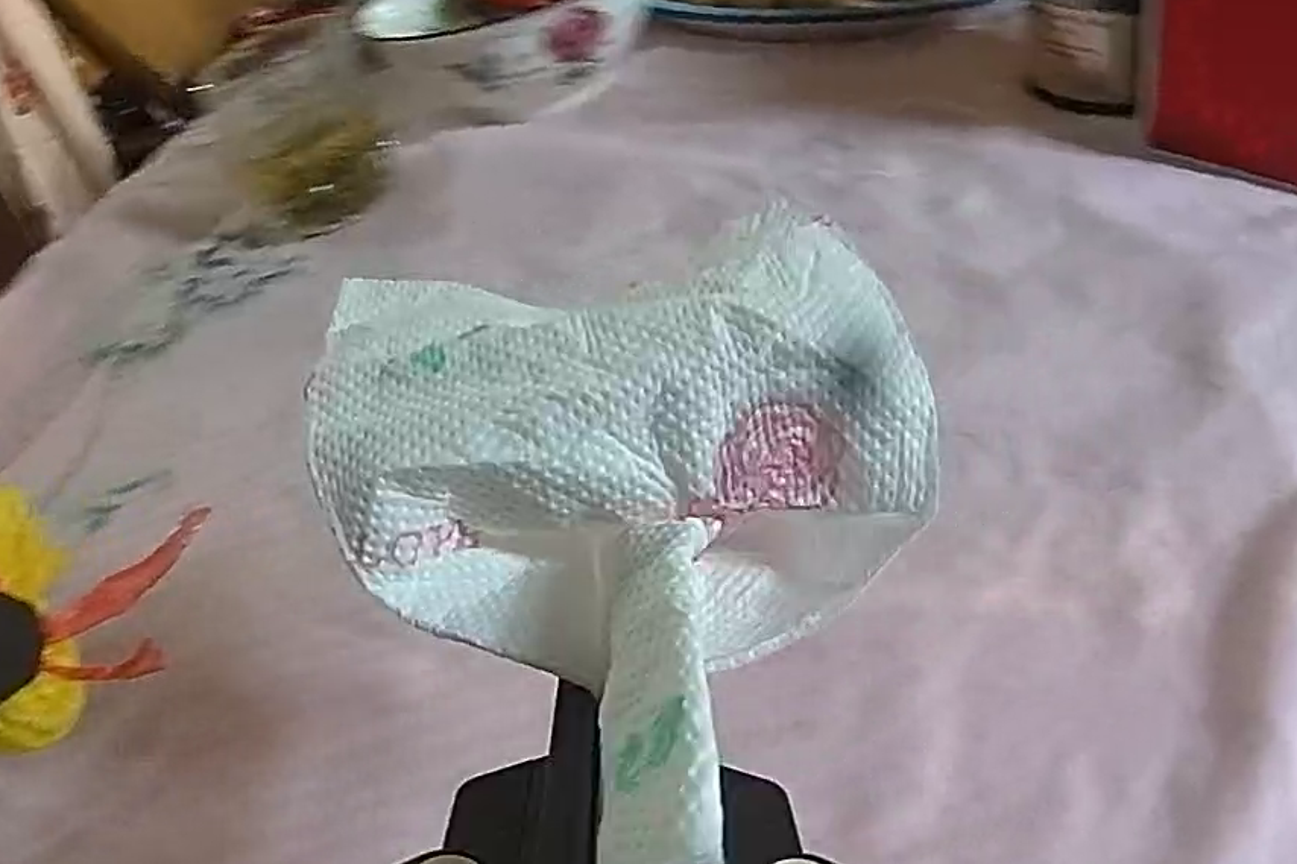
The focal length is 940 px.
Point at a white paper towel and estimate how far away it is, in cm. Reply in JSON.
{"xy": [627, 495], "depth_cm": 11.8}
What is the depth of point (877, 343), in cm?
11.5
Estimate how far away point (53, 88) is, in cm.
152.5
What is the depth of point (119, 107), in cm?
164.5
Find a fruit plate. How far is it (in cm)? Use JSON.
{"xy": [881, 15], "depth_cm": 40.1}
